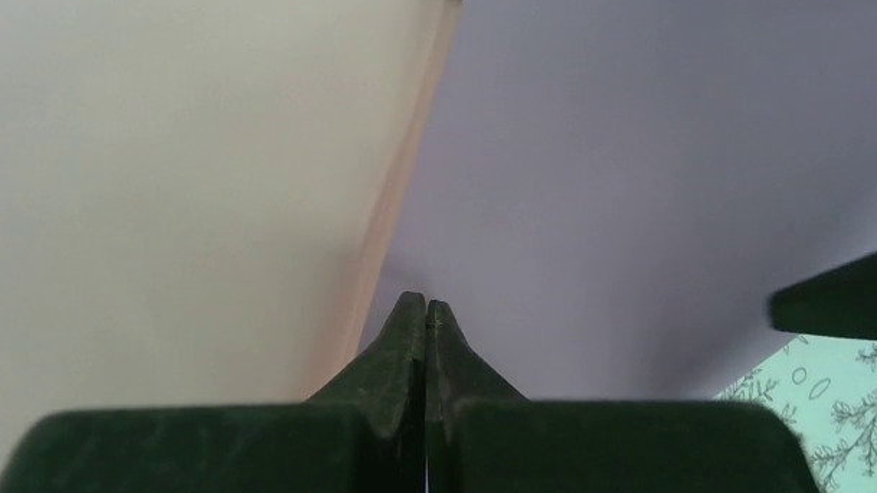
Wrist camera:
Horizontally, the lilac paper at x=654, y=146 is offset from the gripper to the right.
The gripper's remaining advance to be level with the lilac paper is 5.4cm.
